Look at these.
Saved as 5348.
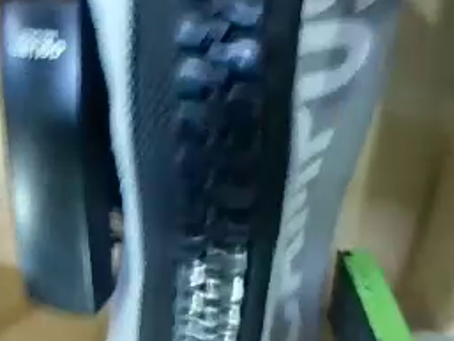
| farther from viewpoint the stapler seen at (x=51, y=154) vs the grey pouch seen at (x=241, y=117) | the stapler |
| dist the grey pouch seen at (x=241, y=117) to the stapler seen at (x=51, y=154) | 7.9 centimetres |
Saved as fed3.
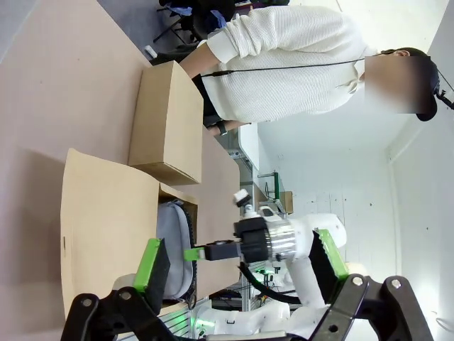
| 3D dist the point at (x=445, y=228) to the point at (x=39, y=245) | 348.9 centimetres |
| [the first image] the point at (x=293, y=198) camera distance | 11.9 centimetres |
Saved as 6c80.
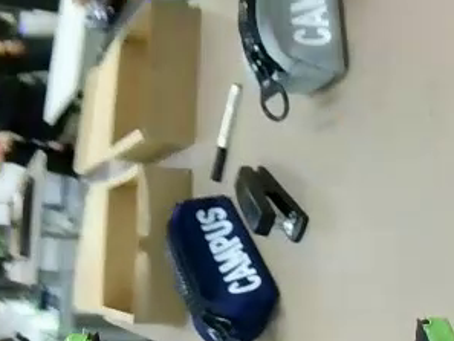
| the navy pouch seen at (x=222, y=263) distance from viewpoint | 64.9 centimetres |
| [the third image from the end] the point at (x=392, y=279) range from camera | 24.1 centimetres |
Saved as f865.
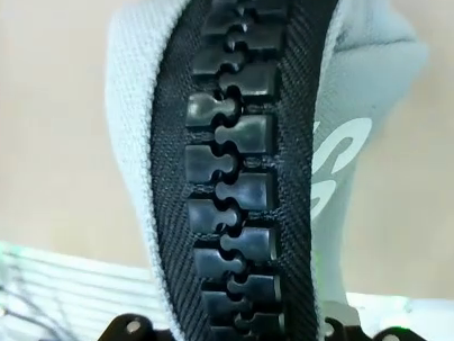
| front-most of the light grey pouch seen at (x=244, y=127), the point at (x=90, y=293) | the light grey pouch seen at (x=244, y=127) |
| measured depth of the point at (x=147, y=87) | 6.7 centimetres |
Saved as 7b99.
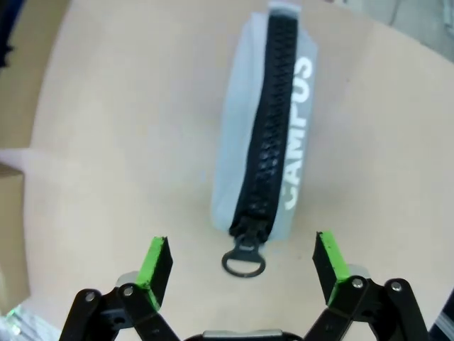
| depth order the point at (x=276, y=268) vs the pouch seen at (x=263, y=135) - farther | the point at (x=276, y=268) |
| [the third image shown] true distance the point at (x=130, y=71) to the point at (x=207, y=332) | 60.4 centimetres |
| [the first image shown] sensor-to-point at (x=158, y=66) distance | 10.5 centimetres |
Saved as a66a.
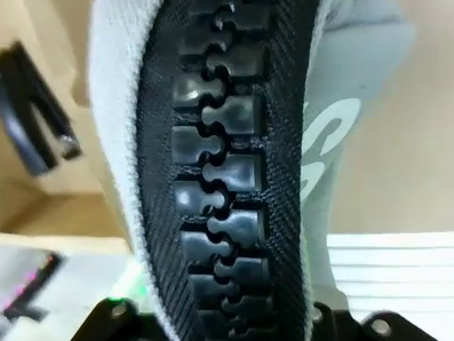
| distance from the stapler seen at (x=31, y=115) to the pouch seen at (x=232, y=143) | 31.6 centimetres |
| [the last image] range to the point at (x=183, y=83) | 6.7 centimetres |
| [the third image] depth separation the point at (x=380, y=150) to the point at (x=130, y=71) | 55.6 centimetres |
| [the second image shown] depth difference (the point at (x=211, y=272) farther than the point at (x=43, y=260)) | 58.1 centimetres |
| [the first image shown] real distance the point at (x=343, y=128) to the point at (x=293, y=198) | 1.6 centimetres |
